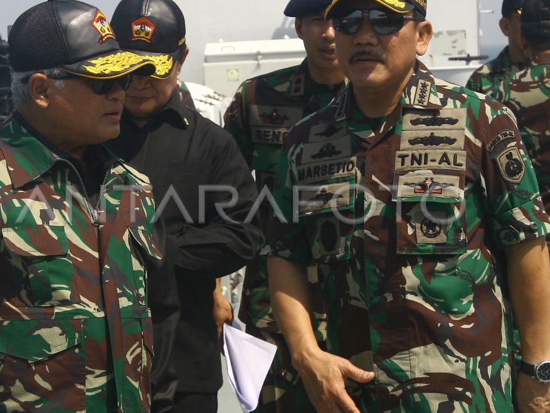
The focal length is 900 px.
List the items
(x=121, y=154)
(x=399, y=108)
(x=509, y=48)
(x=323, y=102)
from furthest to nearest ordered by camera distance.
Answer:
(x=509, y=48) → (x=323, y=102) → (x=121, y=154) → (x=399, y=108)

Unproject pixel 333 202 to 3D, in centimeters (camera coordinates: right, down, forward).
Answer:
(17, -1, 257)

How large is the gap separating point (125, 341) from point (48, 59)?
735mm

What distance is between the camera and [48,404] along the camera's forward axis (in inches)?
84.2

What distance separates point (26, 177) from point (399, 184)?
99cm

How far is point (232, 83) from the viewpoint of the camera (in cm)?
740

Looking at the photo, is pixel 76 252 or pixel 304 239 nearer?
pixel 76 252

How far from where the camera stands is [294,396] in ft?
11.4

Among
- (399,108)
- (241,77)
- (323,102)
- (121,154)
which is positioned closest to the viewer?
(399,108)

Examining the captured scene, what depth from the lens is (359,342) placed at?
8.44 ft

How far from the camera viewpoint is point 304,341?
257 cm

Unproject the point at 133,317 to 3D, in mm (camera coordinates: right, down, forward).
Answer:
(-358, 280, 2266)

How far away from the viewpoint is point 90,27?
7.55 ft

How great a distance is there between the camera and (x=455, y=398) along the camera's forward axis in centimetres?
242

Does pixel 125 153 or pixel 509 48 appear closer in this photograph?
pixel 125 153

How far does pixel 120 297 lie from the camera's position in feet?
7.35

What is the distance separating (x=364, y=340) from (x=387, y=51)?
812mm

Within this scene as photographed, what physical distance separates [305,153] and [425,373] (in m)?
0.73

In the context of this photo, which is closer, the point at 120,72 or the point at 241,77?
the point at 120,72

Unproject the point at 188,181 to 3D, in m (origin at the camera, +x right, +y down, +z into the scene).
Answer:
(-0.29, -0.09, 3.01)

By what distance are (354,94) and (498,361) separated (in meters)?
0.86

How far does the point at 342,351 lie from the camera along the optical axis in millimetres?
2610

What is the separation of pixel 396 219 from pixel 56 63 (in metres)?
0.99
